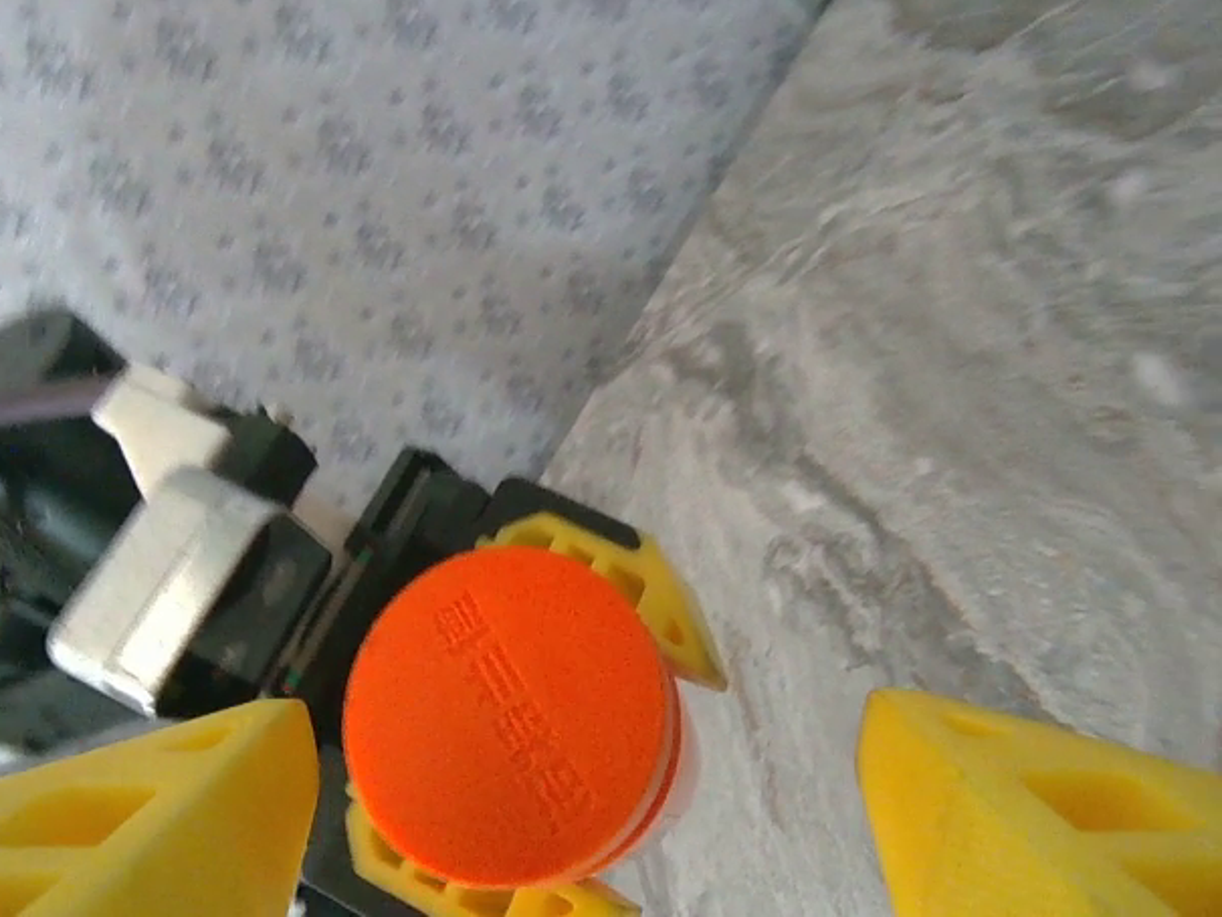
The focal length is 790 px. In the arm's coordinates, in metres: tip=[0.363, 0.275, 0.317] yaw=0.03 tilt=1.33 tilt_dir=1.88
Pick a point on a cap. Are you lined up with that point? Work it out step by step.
Cap: at (512, 711)
Spot straight below the gripper: right of the picture
Gap right in the picture ≈ -0.024 m
Gap up in the picture ≈ 0.012 m
Picture right, in the arm's axes = (cos(yaw), sin(yaw)) = (cos(0.03), sin(0.03)) = (1.000, 0.030)
Picture up, in the arm's axes = (-sin(yaw), cos(yaw)) = (-0.030, 1.000)
Move = gap right × picture right + gap up × picture up = -0.024 × (1.000, 0.030) + 0.012 × (-0.030, 1.000) = (-0.024, 0.011) m
Goal = tip + move = (0.363, 0.275) + (-0.024, 0.011) = (0.339, 0.286) m
Distance to move = √((-0.024)² + 0.011²) = 0.026 m
Lined up (within 0.02 m)? 0.026 ≥ 0.02, so no
